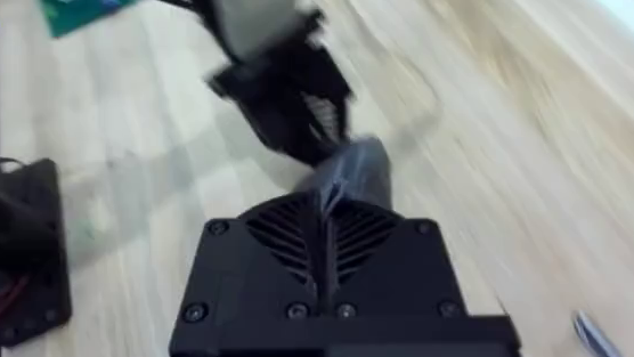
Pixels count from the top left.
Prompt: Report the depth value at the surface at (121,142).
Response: Around 508 millimeters.

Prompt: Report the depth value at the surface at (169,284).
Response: Around 421 millimeters.

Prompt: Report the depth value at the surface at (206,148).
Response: Around 489 millimeters.

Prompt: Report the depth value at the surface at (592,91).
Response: Around 458 millimeters.

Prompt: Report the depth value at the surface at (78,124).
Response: Around 528 millimeters.

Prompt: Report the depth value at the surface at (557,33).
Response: Around 499 millimeters.

